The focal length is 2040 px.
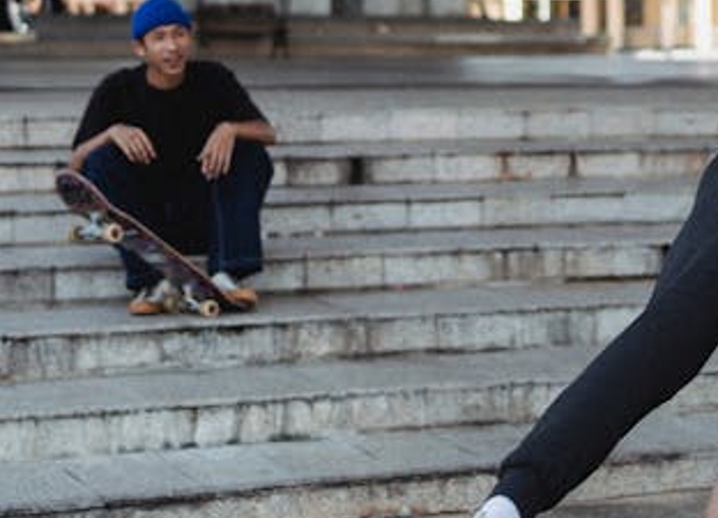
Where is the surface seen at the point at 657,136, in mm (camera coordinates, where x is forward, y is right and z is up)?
(11580, 1701, 696)

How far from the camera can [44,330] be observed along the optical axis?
765cm

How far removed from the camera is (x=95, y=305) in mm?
8424

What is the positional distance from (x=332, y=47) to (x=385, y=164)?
1566 centimetres

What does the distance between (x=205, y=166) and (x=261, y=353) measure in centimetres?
74

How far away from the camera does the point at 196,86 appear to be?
8147 millimetres

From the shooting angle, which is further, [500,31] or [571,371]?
[500,31]

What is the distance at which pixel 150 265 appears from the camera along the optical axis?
26.3ft

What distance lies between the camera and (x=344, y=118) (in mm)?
11052

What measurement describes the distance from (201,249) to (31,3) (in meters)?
64.1

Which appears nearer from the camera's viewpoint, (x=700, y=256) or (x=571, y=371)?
(x=700, y=256)

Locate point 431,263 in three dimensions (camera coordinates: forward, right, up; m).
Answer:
(8.97, 0.32, -0.02)

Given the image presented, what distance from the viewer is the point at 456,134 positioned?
11.3m

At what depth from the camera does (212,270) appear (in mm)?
8108

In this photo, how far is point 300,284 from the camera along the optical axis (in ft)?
28.6

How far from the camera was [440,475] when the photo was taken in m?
6.56

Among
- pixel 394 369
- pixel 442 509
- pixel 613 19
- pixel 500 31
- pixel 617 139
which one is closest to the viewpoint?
pixel 442 509

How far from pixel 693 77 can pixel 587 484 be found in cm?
1212

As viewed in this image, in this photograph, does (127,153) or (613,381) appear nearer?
(613,381)

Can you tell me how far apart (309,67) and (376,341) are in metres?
12.8

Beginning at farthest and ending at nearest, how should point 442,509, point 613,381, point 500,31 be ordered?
1. point 500,31
2. point 442,509
3. point 613,381

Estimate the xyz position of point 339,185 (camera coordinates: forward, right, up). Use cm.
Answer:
(1030, -10, 37)

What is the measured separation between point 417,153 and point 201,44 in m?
15.7
